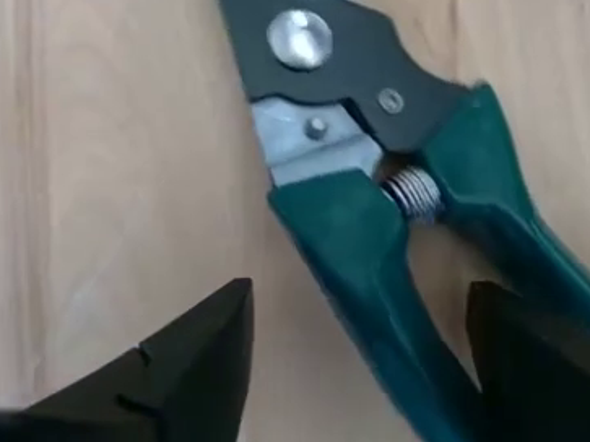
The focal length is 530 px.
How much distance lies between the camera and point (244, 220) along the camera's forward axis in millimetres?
120

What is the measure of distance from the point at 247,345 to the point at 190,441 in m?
0.029

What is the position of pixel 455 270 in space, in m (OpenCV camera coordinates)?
(0.035, 0.011, 0.114)

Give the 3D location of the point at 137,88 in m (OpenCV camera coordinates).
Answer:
(-0.036, -0.030, 0.121)

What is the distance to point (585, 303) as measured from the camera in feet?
0.317

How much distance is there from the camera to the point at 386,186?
10.0 cm

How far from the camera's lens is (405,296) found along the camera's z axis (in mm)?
96

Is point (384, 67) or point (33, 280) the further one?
point (33, 280)

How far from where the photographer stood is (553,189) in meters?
0.112

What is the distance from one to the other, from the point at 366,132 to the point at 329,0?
27mm

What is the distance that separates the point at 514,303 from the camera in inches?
3.57

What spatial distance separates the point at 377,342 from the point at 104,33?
0.299 feet

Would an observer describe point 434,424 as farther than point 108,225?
No

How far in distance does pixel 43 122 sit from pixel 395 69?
81mm

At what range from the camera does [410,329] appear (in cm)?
9.4

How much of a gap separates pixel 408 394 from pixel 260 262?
44 mm

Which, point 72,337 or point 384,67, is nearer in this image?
point 384,67

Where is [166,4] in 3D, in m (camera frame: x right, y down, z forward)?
(-0.029, -0.049, 0.120)

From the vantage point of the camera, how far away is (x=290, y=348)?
120mm

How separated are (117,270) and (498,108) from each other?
0.090 meters

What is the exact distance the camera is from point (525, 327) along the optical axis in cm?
8.2
